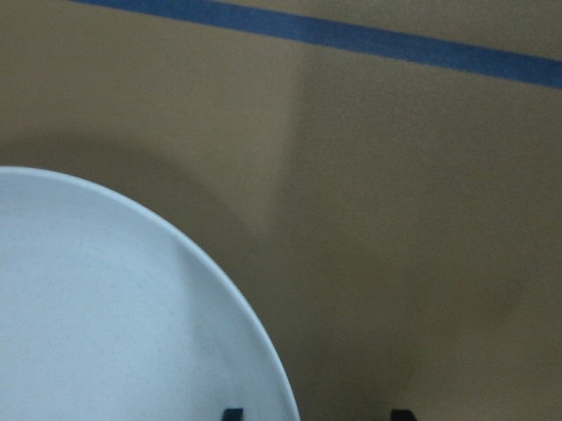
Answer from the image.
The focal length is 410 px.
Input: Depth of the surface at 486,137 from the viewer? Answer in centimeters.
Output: approx. 15.7 cm
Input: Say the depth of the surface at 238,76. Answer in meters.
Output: approx. 0.166 m
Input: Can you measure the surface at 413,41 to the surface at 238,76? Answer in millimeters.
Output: approx. 70 mm
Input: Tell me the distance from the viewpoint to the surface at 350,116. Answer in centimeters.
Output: approx. 16.2 cm
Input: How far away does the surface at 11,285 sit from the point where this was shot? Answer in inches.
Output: approx. 7.0 in
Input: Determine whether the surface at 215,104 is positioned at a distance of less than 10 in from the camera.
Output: yes
